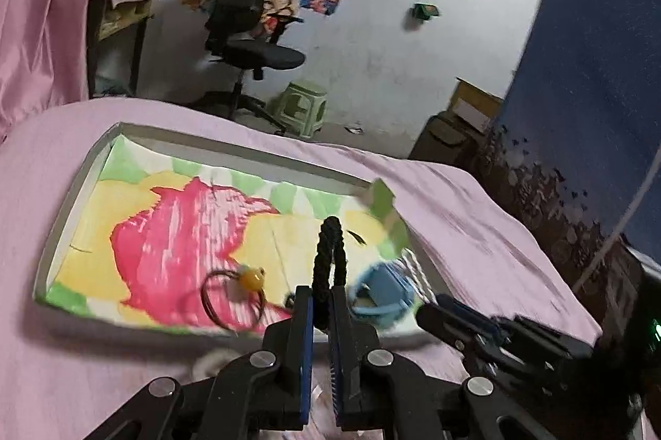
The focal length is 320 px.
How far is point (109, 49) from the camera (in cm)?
149.4
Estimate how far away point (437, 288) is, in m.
0.323
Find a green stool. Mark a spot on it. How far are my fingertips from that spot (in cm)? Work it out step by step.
Where the fingertips would meet: pixel (317, 296), depth ≈ 13.1 cm
Green stool: pixel (301, 106), depth ≈ 199.2 cm
Ahead = object depth - fingertip depth = 199.2 - 13.1 = 186.1 cm
Right of the fingertips ≈ -10.6 cm
Down from the fingertips ≈ -71.1 cm
Total distance = √(ahead² + right² + down²) = √(186.1² + (-10.6)² + (-71.1)²) = 199.5 cm
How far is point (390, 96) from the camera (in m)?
2.408
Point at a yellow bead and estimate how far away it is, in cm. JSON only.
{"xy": [251, 279], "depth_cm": 23.1}
